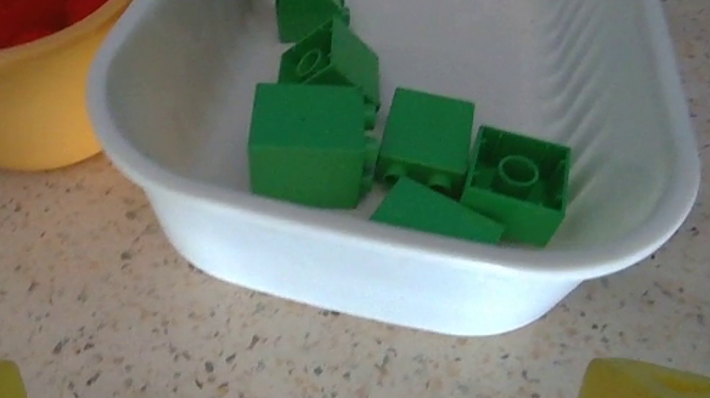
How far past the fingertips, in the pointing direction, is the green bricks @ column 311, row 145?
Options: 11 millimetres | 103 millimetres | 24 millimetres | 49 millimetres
103 millimetres
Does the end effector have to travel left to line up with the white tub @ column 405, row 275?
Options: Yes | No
No
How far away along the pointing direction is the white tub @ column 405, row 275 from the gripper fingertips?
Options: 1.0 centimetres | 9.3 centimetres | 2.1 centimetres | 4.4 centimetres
4.4 centimetres
